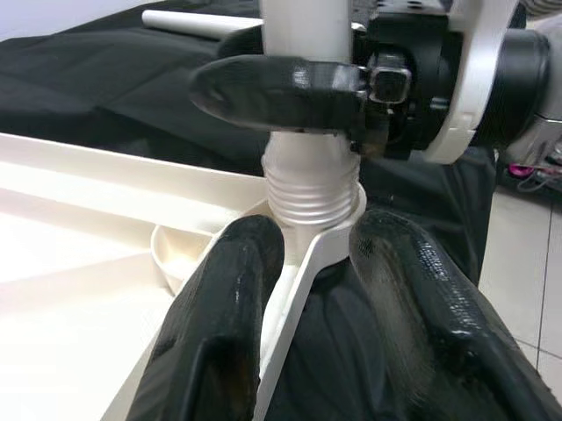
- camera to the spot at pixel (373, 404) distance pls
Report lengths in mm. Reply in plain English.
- The distance between the lens and the spot at pixel (373, 404) is 162 mm.
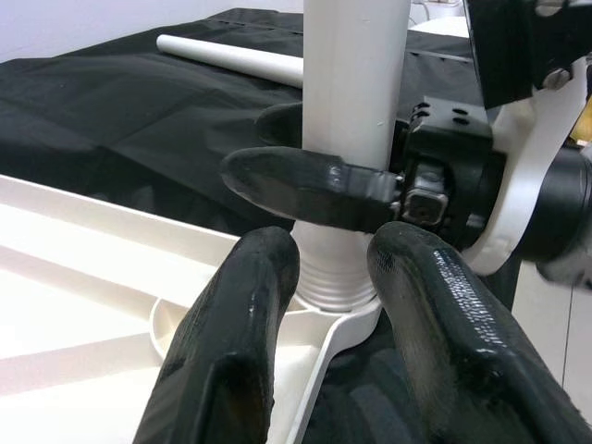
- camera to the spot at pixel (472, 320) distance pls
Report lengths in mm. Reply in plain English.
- The distance between the lens and the spot at pixel (472, 320) is 59 mm.
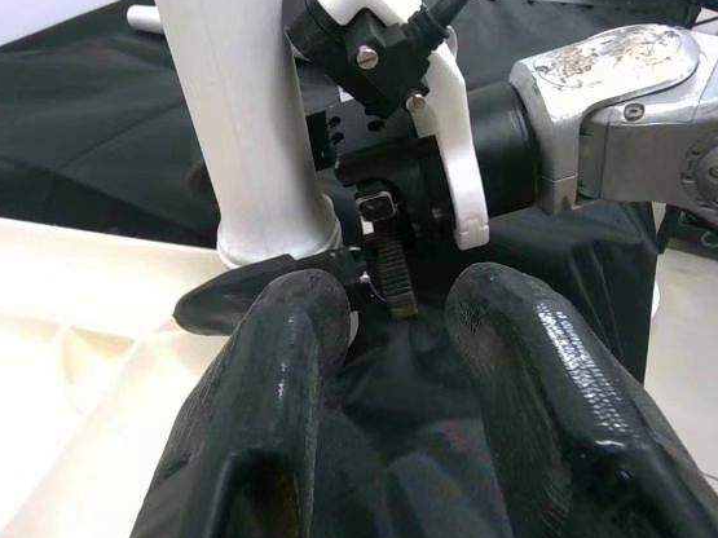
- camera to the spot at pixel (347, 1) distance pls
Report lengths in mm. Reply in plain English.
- The distance between the lens and the spot at pixel (347, 1) is 141 mm.
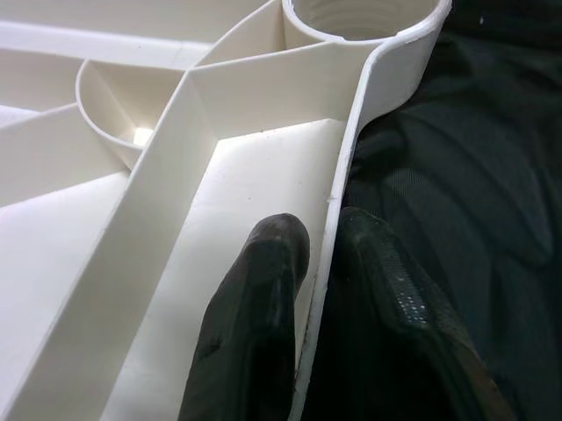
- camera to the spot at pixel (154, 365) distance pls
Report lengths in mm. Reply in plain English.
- The distance between the lens and the spot at pixel (154, 365) is 114 mm.
